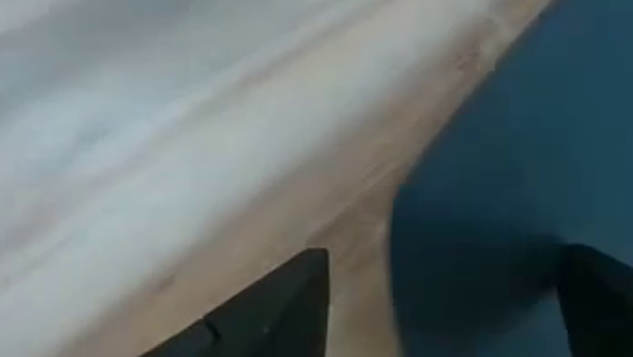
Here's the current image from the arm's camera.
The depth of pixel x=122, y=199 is 13.4 cm.
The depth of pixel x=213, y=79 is 14.2 cm.
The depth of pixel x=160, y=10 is 14.2 cm.
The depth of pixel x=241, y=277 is 13.5 cm.
